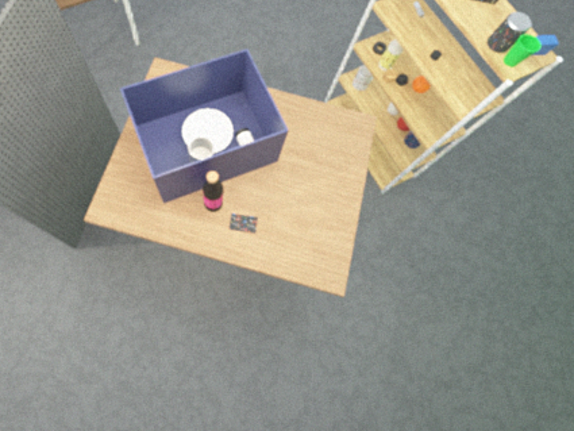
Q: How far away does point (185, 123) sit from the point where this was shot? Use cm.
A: 128 centimeters
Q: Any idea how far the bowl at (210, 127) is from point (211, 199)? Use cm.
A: 32 centimeters
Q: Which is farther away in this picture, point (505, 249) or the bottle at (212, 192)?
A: point (505, 249)
